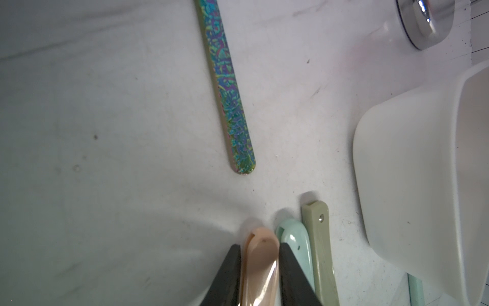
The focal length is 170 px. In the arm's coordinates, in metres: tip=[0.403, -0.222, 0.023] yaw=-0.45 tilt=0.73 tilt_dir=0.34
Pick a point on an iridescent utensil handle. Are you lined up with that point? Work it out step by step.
Iridescent utensil handle: at (227, 87)
Where the gripper would land if lowered vertically: (253, 251)
Error right in the picture ~ -0.015 m
Error up in the picture ~ 0.083 m
Picture right, in the arm's axes = (cos(yaw), sin(yaw)) = (cos(-0.45), sin(-0.45)) = (0.900, -0.435)
Picture up, in the arm's axes = (-sin(yaw), cos(yaw)) = (0.435, 0.900)
Move = error right * picture right + error up * picture up = -0.015 * (0.900, -0.435) + 0.083 * (0.435, 0.900) = (0.023, 0.081) m
Target = tip + move = (0.403, -0.222) + (0.023, 0.081) = (0.426, -0.141) m
Length of the move = sqrt(0.023**2 + 0.081**2) = 0.084 m
Lined up (within 0.02 m)? 0.084 >= 0.02, so no
